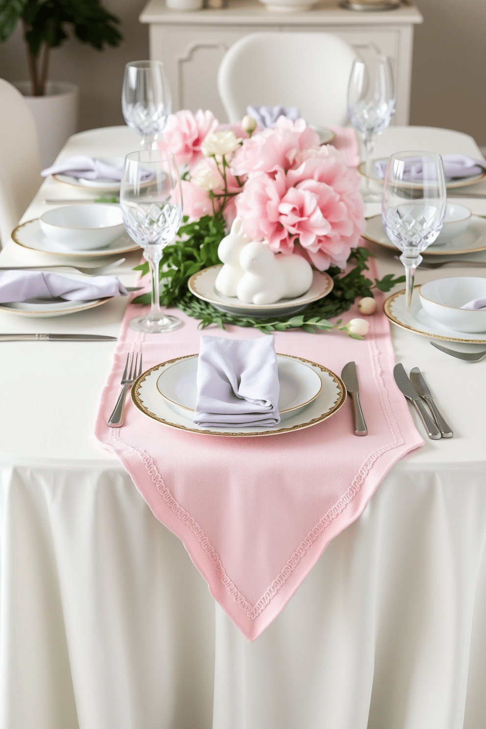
How far into the scene is the greenery garland at (206, 256), counting from the camera? Roughly is fine. Use a full sentence.
The image puts the greenery garland at (206, 256) at a depth of 1.9m.

Estimate the distance that separates the pink flower bouquet at (270, 183) and the crystal wine glass at (152, 219). Roughly is fine. Use a full sentence.
Going straight from the pink flower bouquet at (270, 183) to the crystal wine glass at (152, 219) covers 0.2m.

Compute the depth of the gold-rimmed dinner plate at (287, 425) in camera coordinates. Roughly is fine. Use a full sentence.
The gold-rimmed dinner plate at (287, 425) lies at roughly 1.4m from the camera.

Tell me the distance from the camera to the crystal wine glass at (152, 219). Roughly is fine. Use a full sentence.
The crystal wine glass at (152, 219) is at a depth of 1.7m.

Does the lavender folded napkin at (237, 382) appear deeper in the image than the pink flower bouquet at (270, 183)?
no

For the log: distance between the gold-rimmed dinner plate at (287, 425) and the greenery garland at (206, 256)? Roughly is fine. Use a full sentence.
Measured point to point, the gold-rimmed dinner plate at (287, 425) and the greenery garland at (206, 256) are 0.5m apart.

Looking at this photo, what's the depth of pixel (187, 395)? Roughly is fine. Use a full sentence.
Pixel (187, 395) has a depth from the camera of 1.5m.

Where along the depth axis is pixel (23, 528), counting from the camera? Roughly is fine. Use a full sentence.
Pixel (23, 528) appears at a camera distance of 1.5m.

